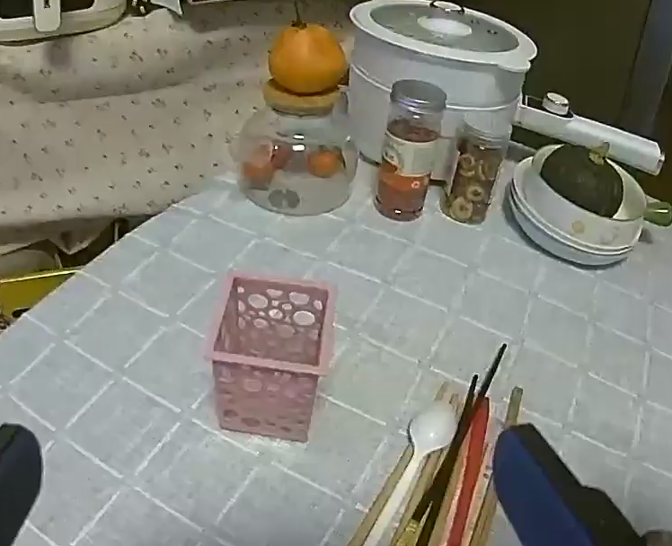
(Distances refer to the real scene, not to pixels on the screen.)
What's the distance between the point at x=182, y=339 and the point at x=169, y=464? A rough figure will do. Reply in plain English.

Measured point to point, the point at x=182, y=339 and the point at x=169, y=464 are 121mm apart.

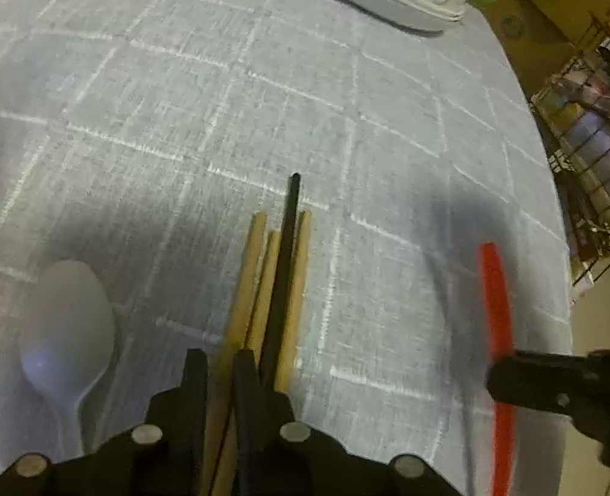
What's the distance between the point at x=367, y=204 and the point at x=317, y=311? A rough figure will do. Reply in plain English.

Measured point to point, the point at x=367, y=204 and the point at x=317, y=311 are 65mm apart.

